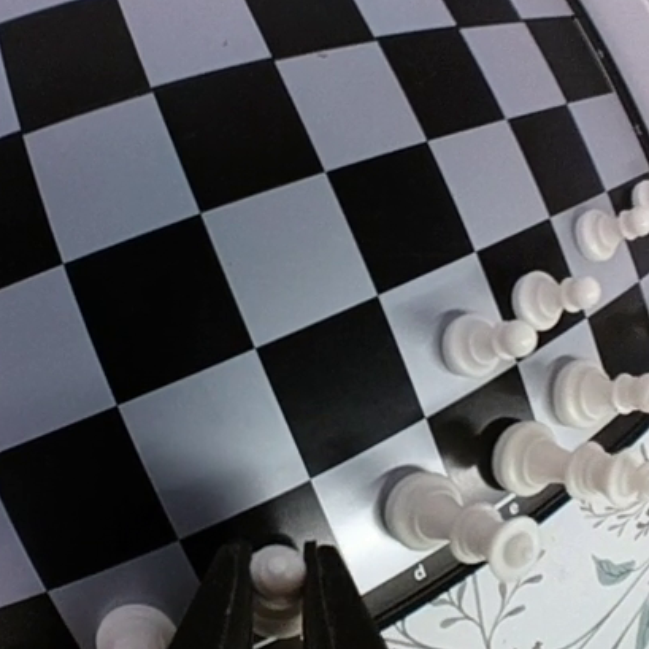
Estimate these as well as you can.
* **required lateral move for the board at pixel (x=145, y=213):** left
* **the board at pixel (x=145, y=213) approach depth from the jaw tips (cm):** 4.7
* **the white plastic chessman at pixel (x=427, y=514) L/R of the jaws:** right
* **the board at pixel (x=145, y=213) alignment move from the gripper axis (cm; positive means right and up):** (-2.9, 5.4)
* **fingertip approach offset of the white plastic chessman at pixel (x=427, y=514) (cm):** 1.4
